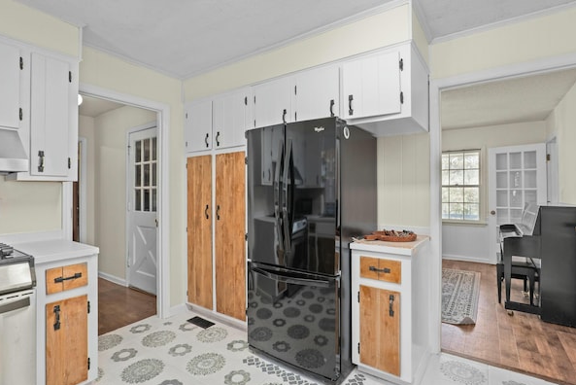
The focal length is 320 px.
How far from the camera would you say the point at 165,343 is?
2758 millimetres

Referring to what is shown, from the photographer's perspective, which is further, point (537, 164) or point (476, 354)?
point (537, 164)

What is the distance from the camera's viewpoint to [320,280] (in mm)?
2170

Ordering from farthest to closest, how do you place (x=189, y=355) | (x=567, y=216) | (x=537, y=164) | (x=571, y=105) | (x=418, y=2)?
(x=537, y=164), (x=571, y=105), (x=567, y=216), (x=189, y=355), (x=418, y=2)

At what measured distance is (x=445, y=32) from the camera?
2.48 meters

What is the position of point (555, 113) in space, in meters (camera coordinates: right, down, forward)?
(3.84, -1.14, 4.63)

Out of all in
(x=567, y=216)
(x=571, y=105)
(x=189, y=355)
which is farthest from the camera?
(x=571, y=105)

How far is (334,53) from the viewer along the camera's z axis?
244 centimetres

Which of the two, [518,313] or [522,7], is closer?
[522,7]

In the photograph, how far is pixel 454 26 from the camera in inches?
94.5

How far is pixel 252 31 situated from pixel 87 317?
237cm

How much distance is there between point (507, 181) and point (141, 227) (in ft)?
19.6

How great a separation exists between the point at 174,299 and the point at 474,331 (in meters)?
3.00

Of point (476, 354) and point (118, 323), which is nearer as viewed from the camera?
point (476, 354)

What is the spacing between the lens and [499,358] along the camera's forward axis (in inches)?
99.3

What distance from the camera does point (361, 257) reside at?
2.20 metres

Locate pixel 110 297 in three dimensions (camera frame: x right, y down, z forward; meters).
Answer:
(-2.21, 1.30, 3.98)

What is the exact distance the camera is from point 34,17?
2.19 m

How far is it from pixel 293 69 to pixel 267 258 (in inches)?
61.2

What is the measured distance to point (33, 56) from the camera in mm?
2165

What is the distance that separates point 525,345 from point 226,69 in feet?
12.0

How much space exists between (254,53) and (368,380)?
2784 millimetres

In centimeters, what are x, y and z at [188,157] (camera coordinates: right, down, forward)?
(-107, -37, 346)
